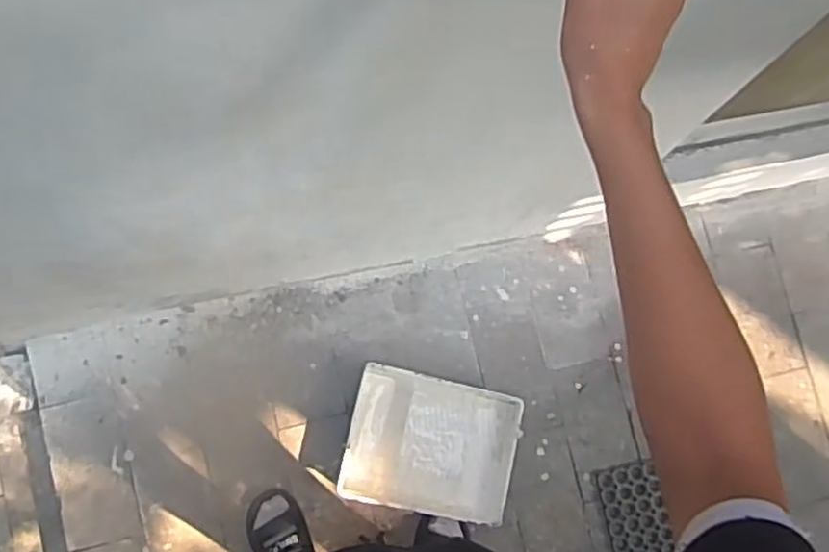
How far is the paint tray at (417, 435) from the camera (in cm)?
153.9
